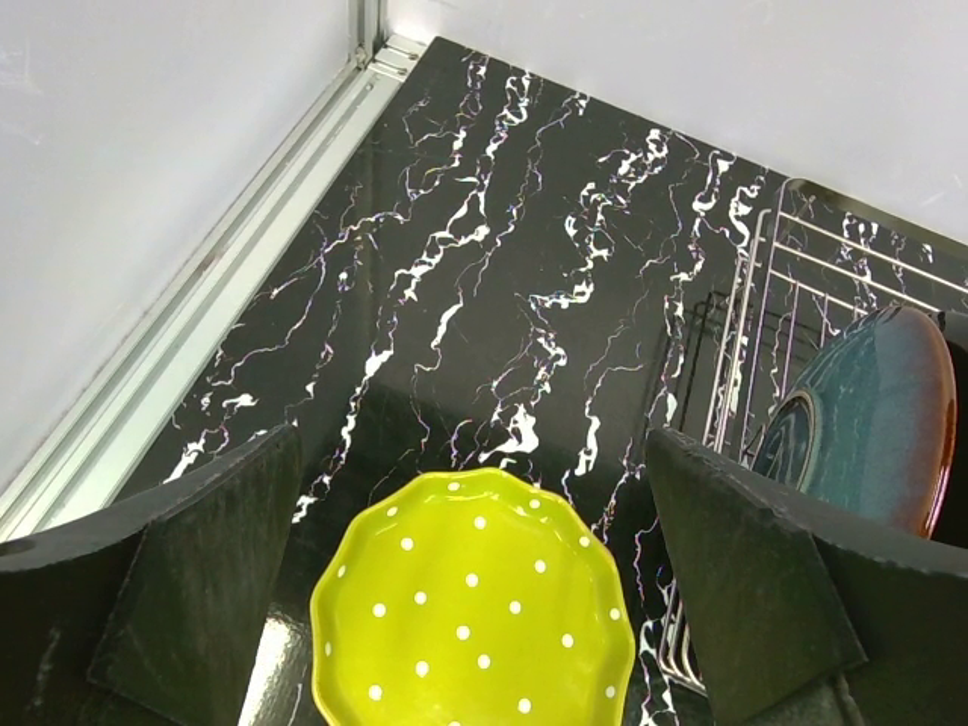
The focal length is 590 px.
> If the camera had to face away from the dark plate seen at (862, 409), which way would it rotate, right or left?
Left
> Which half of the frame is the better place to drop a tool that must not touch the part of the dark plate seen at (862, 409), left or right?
Left
